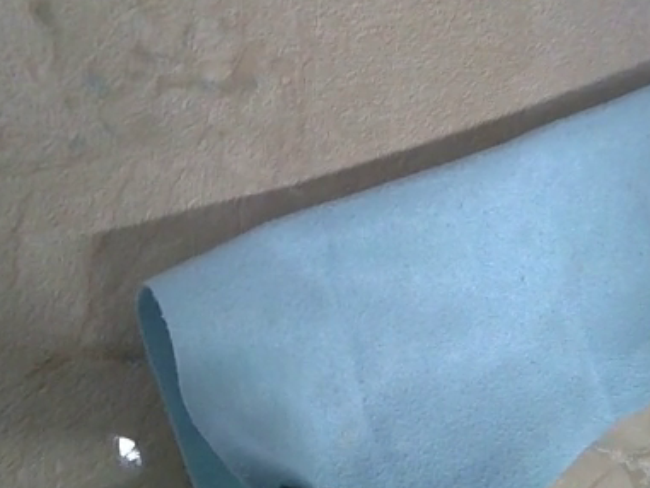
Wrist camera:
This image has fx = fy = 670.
Q: The folded cloth at pixel (481,306) is how far from the camera? (in cm)
A: 12.2 centimetres
Q: I want to know how far the spot at (570,181) is from the camera. (in cm)
A: 13.3 centimetres
Q: Compare the depth of the spot at (481,464) and the spot at (156,272); which is closer to the camera?
A: the spot at (156,272)
Q: is the camera less than 5 centimetres away from the spot at (295,340)
Return a boolean.
A: false
Q: How far off is the spot at (447,446) from whoever took this picture? (in cm)
A: 11.8 centimetres
Q: What's the z-distance of the spot at (248,374) from the camera? (in cm)
A: 9.6 centimetres
